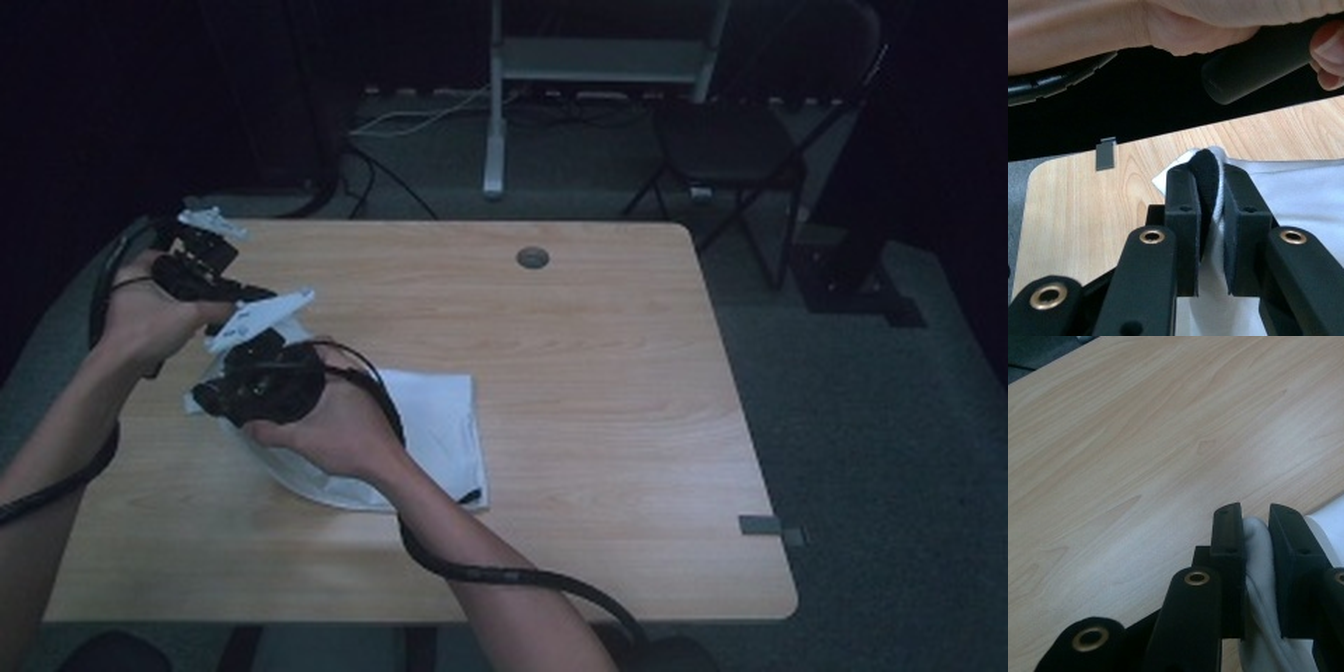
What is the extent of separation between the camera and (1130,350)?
0.34m

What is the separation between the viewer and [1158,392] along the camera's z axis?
314mm

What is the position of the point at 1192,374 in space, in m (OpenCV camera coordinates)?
(0.018, -0.135, 0.317)

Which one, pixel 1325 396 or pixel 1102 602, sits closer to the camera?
pixel 1102 602

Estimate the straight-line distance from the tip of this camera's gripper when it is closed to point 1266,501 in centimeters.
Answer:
14.8

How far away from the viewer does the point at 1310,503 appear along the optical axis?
0.24m

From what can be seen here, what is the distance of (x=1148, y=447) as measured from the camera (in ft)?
0.95

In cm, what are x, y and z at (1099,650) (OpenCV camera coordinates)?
(-1.3, 2.6, 5.6)

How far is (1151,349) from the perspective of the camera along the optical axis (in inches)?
13.37

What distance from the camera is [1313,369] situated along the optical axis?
294 millimetres

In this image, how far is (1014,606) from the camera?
25.4cm

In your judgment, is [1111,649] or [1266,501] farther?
[1266,501]

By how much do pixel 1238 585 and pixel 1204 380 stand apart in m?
0.28

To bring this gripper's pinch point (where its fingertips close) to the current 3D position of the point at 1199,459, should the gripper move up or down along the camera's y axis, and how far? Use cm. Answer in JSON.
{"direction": "up", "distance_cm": 4.8}

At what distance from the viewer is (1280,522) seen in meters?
0.09

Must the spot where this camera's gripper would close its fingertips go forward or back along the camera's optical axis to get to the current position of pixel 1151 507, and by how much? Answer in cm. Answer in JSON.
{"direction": "forward", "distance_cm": 15.6}

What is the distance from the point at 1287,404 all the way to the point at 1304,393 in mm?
21

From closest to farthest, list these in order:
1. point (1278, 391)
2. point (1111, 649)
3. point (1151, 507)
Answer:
point (1111, 649)
point (1151, 507)
point (1278, 391)

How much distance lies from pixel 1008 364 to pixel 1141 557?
1.51 meters

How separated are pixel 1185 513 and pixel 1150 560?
0.05 m

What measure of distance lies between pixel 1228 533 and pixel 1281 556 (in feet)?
0.05

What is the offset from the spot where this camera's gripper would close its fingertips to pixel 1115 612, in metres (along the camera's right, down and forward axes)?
(-0.072, 0.074, 0.128)

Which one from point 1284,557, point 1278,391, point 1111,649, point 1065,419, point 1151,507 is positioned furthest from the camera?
point 1065,419

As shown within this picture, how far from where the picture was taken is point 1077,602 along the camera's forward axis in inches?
9.70

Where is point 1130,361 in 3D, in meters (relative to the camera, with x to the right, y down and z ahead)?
(-0.047, -0.152, 0.337)

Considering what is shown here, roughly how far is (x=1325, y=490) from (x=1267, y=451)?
0.202 ft

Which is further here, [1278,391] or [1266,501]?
[1278,391]
